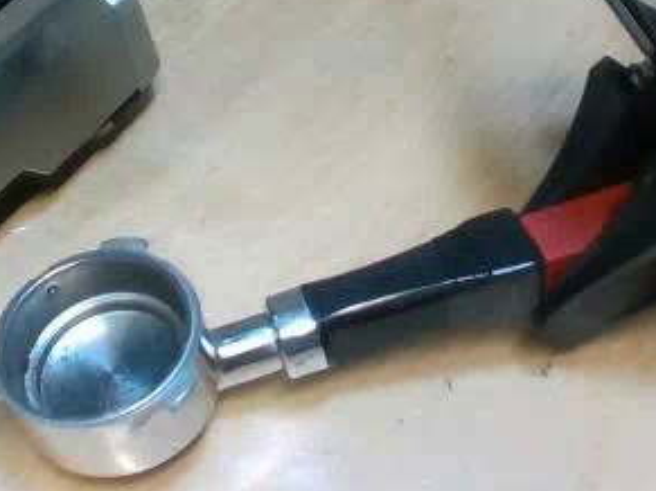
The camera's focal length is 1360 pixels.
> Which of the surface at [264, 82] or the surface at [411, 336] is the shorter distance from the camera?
The surface at [411, 336].
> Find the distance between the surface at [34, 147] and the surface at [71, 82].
2.7 cm.
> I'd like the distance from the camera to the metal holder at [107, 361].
40.6 cm.
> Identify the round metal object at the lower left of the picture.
It is the metal head of a coffee portafilter.
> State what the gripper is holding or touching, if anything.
The gripper appears to be holding the end of the portafilter's black handle.
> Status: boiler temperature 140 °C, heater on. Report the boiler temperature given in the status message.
The boiler temperature is 140 °C.
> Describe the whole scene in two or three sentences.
A portafilter with a round silver metal basket and a black handle lies across a light wood-coloured surface. Black parts with a red piece between them reach in from the right edge. Part of a dark grey and black object shows in the upper left corner.
